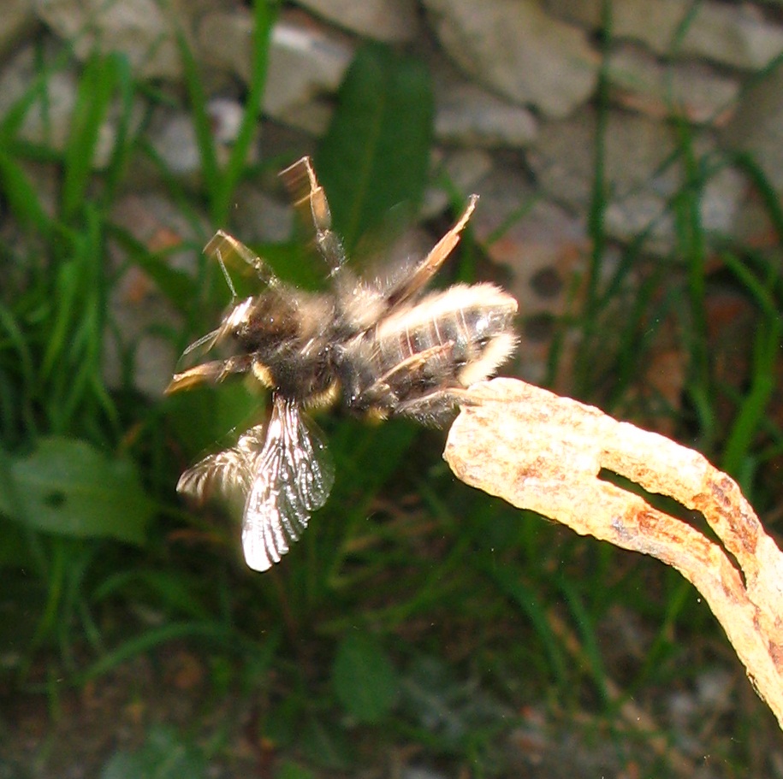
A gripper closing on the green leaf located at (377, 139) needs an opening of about 0.7 inches.
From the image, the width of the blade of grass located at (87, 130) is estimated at 0.2 inches.
